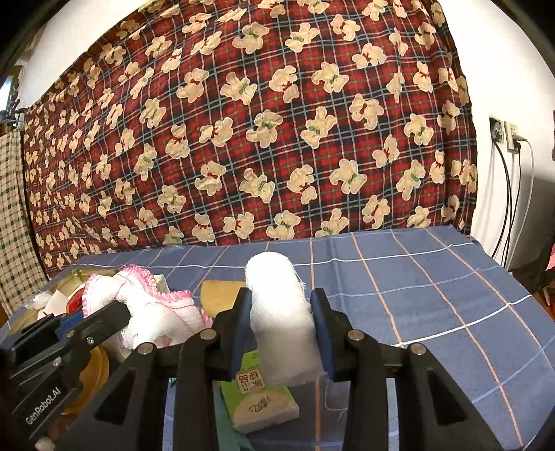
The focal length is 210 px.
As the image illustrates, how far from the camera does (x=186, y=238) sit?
0.48 m

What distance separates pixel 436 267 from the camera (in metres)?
0.27

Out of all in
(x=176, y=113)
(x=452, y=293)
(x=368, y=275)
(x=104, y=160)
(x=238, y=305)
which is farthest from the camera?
(x=104, y=160)

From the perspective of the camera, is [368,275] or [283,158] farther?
[283,158]

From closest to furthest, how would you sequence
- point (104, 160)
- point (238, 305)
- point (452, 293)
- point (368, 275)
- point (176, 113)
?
1. point (238, 305)
2. point (452, 293)
3. point (368, 275)
4. point (176, 113)
5. point (104, 160)

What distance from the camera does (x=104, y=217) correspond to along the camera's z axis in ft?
1.49

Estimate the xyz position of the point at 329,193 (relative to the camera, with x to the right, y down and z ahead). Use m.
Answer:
(0.100, -0.093, 0.418)

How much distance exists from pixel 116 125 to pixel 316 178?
49.7cm

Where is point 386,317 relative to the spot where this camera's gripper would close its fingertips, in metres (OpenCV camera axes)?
(0.121, 0.053, 0.081)

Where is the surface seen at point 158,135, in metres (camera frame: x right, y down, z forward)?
(-0.260, -0.222, 0.364)

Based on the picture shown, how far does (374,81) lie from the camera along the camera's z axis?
0.30m

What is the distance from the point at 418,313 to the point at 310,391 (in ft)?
0.51

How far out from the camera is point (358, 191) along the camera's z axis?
407 millimetres

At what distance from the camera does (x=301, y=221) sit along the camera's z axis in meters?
0.45

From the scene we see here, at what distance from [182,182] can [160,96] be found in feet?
0.68

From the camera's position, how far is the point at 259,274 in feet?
0.41

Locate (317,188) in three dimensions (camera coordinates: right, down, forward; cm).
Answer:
(7.6, -10.2, 41.7)

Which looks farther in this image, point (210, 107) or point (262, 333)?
point (210, 107)

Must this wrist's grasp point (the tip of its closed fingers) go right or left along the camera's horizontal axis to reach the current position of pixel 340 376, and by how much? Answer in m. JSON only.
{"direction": "right", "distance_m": 0.021}

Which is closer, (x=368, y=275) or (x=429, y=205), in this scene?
(x=368, y=275)

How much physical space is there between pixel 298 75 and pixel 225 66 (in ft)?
0.47

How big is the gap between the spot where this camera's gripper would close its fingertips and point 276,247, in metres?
0.30

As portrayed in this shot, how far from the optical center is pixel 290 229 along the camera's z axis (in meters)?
0.46

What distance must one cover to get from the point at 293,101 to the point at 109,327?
428 mm

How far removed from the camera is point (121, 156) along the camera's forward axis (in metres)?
0.38

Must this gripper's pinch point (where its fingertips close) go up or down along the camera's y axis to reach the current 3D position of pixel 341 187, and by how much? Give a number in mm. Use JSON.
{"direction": "up", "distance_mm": 140}

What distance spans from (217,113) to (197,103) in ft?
0.16
